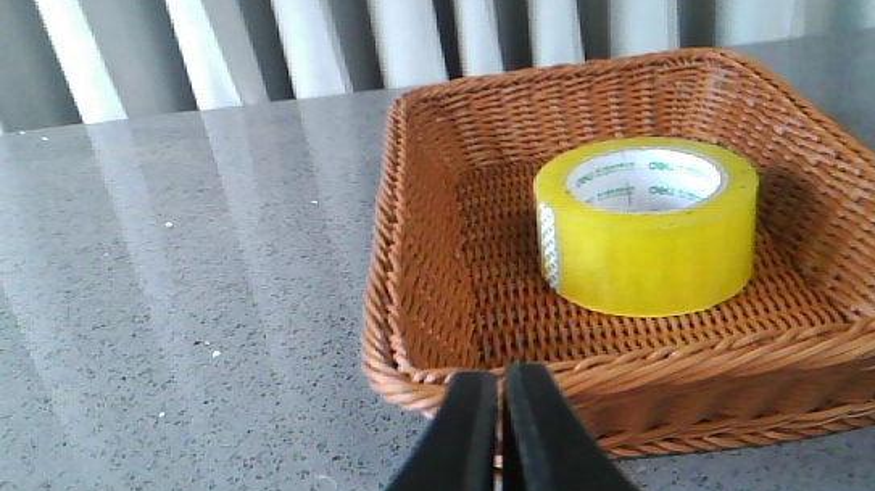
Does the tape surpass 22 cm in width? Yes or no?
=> No.
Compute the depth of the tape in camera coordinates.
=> Roughly 35.6 cm from the viewpoint.
